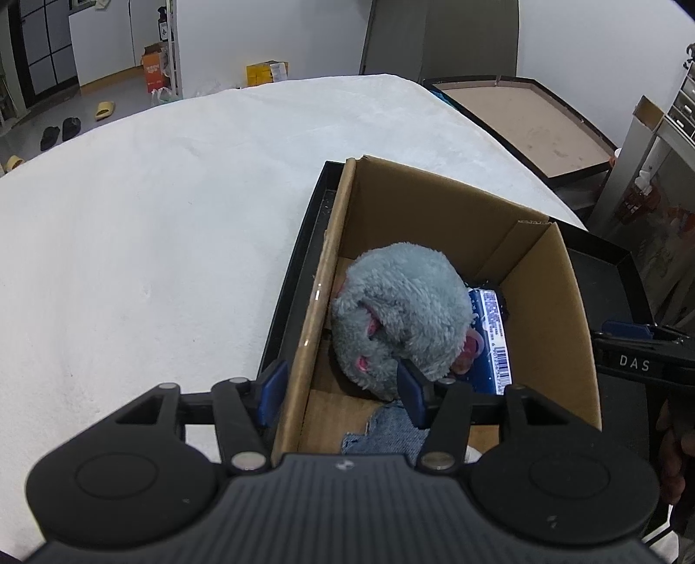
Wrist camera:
**Question:** camera to the point at x=251, y=160 distance pls
(in centimetres) A rough figure will do.
**Answer:** 36 cm

**Question:** Is the white padded tabletop located at x=152, y=216 further away from the camera than the point at x=398, y=347? Write 1 for yes and 0 for no.
**Answer:** 1

**Question:** What's the distance to the open cardboard box located at x=547, y=313 from the camera position, in centimetres? A rough figure will do.
**Answer:** 18 cm

**Question:** Estimate the camera's range to the grey plush toy located at x=401, y=321. (in centimetres) A rough figure will do.
**Answer:** 15 cm

**Question:** Do you think the point at x=531, y=253 or the point at x=482, y=377 is closer to the camera?
**Answer:** the point at x=482, y=377

**Question:** What is the distance between the open cardboard box located at x=547, y=313 and the grey plush toy located at x=401, y=321, measured point to point, in centimetres? A rough figure will do.
**Answer:** 11 cm

**Question:** Based on this photo, what's the distance between the white padded tabletop located at x=152, y=216 and the blue packet located at x=495, y=334, in centimetres? A rough figure will do.
**Answer:** 33 cm

